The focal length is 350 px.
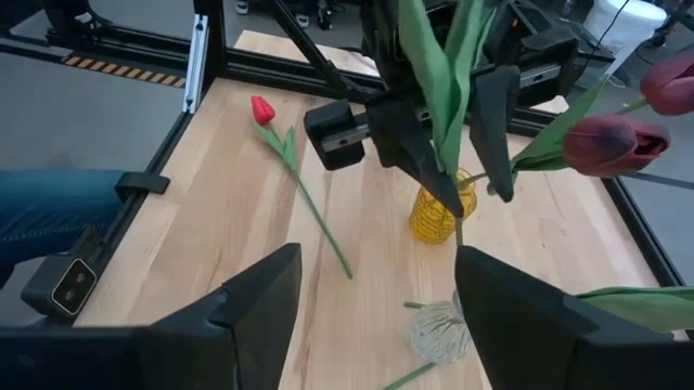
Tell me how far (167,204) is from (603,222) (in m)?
0.654

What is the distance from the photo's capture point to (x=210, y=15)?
0.547 metres

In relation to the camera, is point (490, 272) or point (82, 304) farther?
point (82, 304)

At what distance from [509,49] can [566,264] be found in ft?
1.258

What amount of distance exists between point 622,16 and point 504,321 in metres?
2.977

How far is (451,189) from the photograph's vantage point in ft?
0.657

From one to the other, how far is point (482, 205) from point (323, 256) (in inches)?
10.49

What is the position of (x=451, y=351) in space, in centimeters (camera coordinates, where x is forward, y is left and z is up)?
(34.9, -10.3, -15.5)

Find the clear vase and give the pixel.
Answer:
(440, 332)

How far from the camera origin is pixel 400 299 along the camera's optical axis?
0.418m

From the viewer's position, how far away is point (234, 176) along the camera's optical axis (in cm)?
49.4

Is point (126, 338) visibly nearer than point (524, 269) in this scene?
Yes

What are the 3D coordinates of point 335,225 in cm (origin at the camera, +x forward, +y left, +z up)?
(46.9, 1.8, -3.9)

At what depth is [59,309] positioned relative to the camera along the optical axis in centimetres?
31.7

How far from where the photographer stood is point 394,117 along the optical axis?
8.70 inches

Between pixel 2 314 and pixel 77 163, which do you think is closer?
pixel 2 314

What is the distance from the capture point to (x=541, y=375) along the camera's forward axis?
0.067m

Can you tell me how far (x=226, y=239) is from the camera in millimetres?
428
